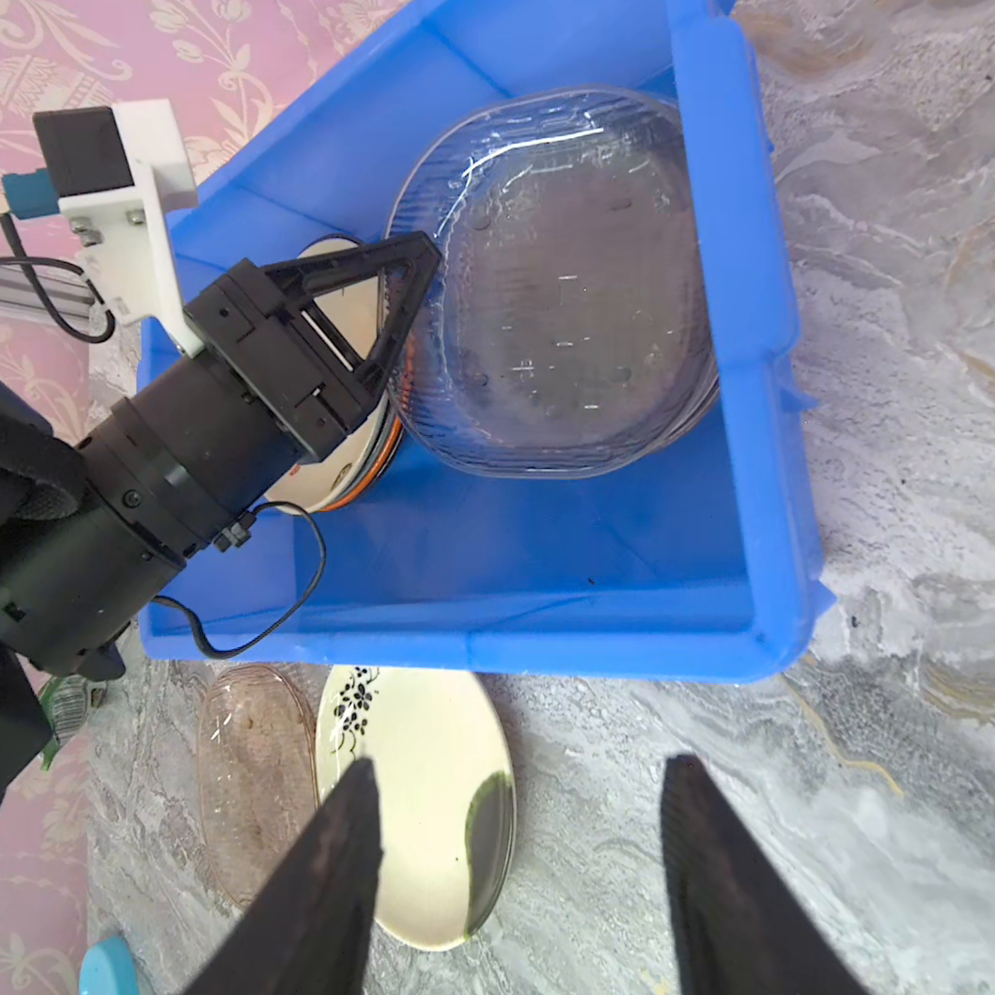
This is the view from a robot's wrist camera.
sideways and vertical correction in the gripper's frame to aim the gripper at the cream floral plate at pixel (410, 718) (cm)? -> 5.8 to the left / 21.0 down
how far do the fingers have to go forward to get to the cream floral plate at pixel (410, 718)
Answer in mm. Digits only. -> 191
